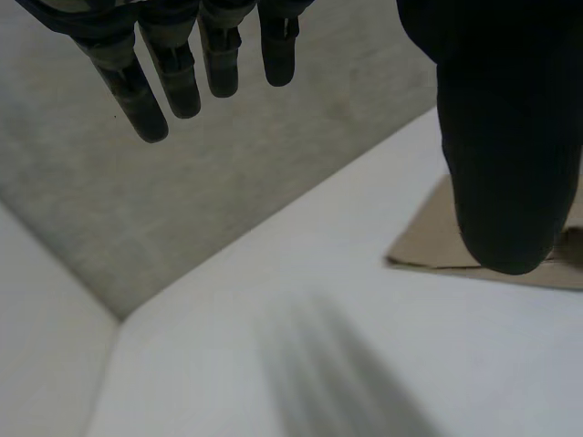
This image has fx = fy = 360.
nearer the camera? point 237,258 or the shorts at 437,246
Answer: The shorts at 437,246
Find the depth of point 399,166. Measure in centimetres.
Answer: ~60.1 centimetres
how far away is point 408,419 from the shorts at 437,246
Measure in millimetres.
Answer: ~183 millimetres
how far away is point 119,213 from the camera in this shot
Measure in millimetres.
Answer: ~665 millimetres
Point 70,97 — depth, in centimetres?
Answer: ~59.4 centimetres
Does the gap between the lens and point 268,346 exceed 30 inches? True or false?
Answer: False
